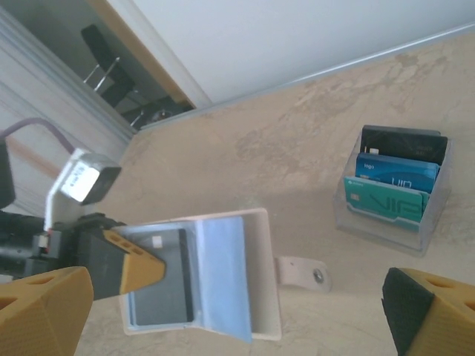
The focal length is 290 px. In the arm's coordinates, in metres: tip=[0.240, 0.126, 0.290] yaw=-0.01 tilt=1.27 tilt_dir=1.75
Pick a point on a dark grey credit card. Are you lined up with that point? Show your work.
Dark grey credit card: at (165, 302)
Going straight down, the gripper lands: below the picture
Error right in the picture ≈ -0.150 m
Error up in the picture ≈ 0.057 m
Picture right, in the arm's axes = (cos(yaw), sin(yaw)) = (cos(-0.01), sin(-0.01)) = (1.000, -0.010)
Picture up, in the arm's axes = (-sin(yaw), cos(yaw)) = (0.010, 1.000)
Move = error right × picture right + error up × picture up = -0.150 × (1.000, -0.010) + 0.057 × (0.010, 1.000) = (-0.149, 0.059) m
Goal = tip + move = (0.240, 0.126) + (-0.149, 0.059) = (0.091, 0.185) m
Distance to move = √((-0.149)² + 0.059²) = 0.160 m
Lined up (within 0.02 m)? 0.160 ≥ 0.02, so no
